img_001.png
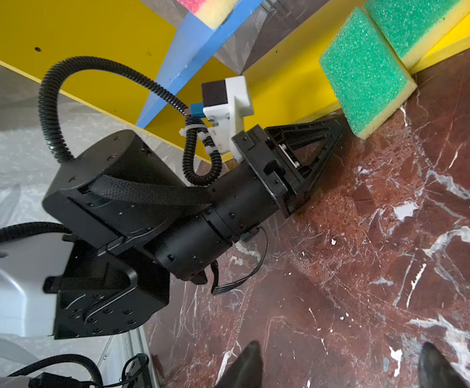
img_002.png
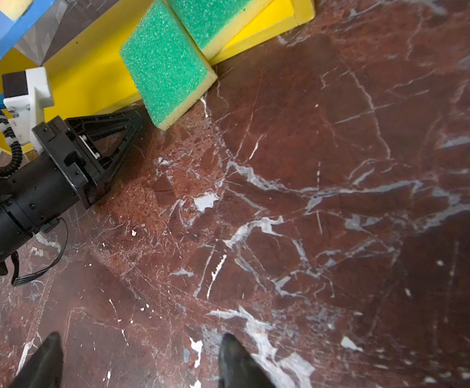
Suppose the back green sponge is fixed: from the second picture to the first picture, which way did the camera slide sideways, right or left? left
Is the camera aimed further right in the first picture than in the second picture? no
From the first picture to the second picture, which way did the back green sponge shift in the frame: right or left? left
